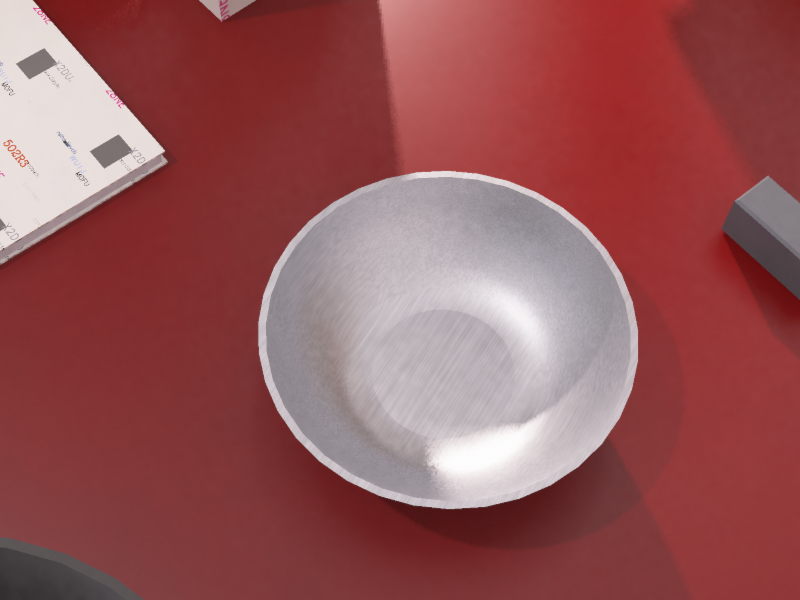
The point at (x=632, y=322) is how far from the camera?
[A] 233 millimeters [B] 473 millimeters [C] 57 millimeters [D] 115 millimeters
=> [B] 473 millimeters
depth from camera for the point at (x=317, y=386)
[A] 490 millimeters [B] 871 millimeters [C] 155 millimeters [D] 275 millimeters
=> [A] 490 millimeters
how far away is the point at (x=739, y=212) from the camera in this shot
[A] 266 millimeters [B] 529 millimeters
=> [B] 529 millimeters
does the point at (x=387, y=392) sit further than 200 millimeters away from the lens
[A] Yes [B] No
=> [A] Yes
Depth reading at the bowl at (x=448, y=339)?
[A] 121 millimeters [B] 250 millimeters [C] 1060 millimeters [D] 514 millimeters
=> [D] 514 millimeters
Length of the straight line joining the bowl at (x=448, y=339) and the point at (x=22, y=159)?
[A] 128 millimeters [B] 76 millimeters [C] 214 millimeters
=> [C] 214 millimeters
